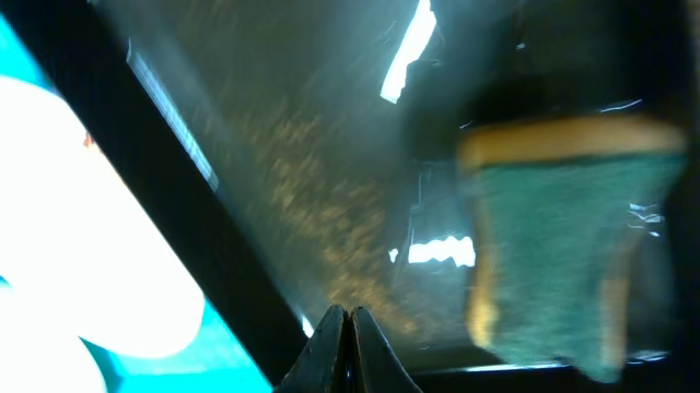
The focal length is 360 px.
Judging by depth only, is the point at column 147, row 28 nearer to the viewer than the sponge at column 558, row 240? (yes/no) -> no
